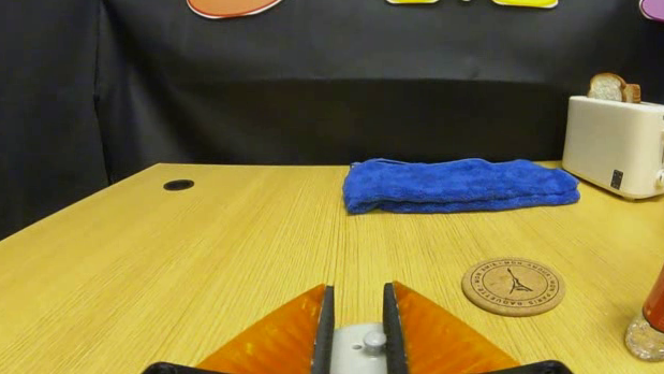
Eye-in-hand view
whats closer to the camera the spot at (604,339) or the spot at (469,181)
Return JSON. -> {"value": "spot at (604,339)"}
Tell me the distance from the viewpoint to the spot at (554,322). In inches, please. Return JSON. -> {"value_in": 7.5}
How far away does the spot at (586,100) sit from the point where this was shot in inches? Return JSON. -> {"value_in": 16.7}
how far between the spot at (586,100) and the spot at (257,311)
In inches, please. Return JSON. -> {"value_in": 22.1}
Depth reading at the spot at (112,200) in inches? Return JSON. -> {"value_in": 18.3}
